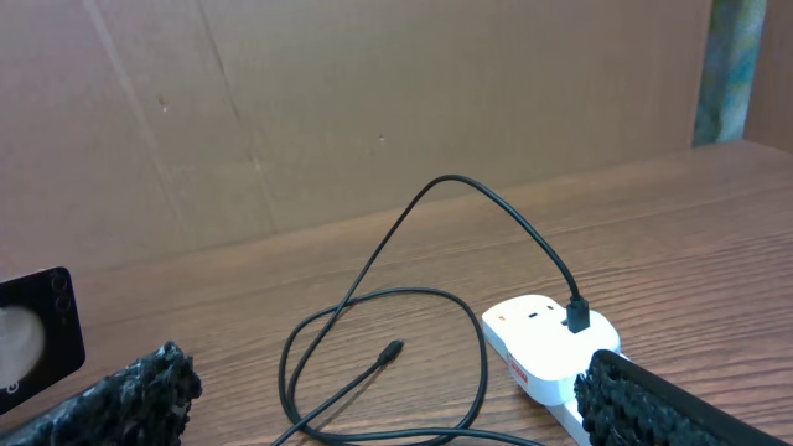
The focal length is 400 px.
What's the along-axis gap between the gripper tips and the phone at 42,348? roughly 11.1 centimetres
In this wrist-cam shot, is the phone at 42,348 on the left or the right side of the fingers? left
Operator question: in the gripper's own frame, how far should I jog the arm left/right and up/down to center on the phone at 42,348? 20.9 centimetres to the left, 9.6 centimetres down
